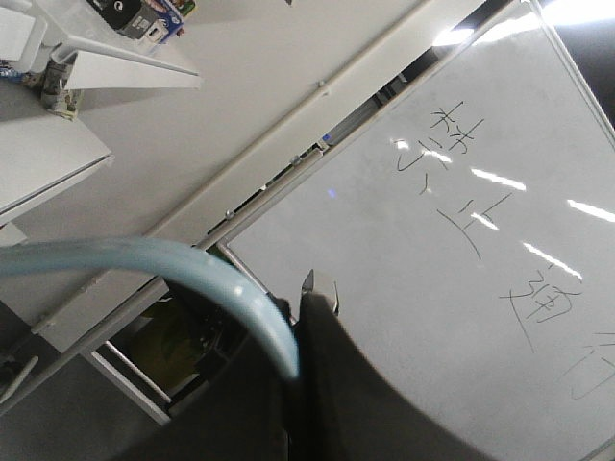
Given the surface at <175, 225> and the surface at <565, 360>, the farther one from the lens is the surface at <175, 225>.
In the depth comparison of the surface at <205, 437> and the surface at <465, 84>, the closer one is the surface at <205, 437>.
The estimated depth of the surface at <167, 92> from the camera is 122.4 centimeters.
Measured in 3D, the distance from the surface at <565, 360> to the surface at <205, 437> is 129.0 centimeters.
